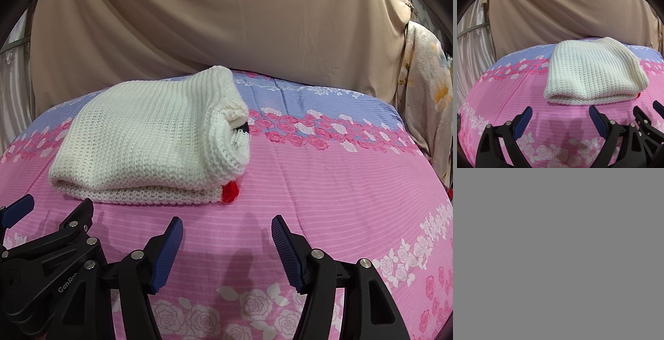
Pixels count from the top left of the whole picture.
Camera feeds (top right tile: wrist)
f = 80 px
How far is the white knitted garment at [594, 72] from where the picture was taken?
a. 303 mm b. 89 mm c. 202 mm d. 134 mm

d. 134 mm

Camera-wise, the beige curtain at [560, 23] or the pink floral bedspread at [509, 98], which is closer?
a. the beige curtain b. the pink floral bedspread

b. the pink floral bedspread

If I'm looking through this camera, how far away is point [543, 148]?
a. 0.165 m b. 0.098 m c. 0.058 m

b. 0.098 m

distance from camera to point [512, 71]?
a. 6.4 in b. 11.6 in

b. 11.6 in

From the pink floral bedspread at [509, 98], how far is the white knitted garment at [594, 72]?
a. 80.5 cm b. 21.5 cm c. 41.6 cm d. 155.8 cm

b. 21.5 cm

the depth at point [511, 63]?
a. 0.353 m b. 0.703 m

a. 0.353 m

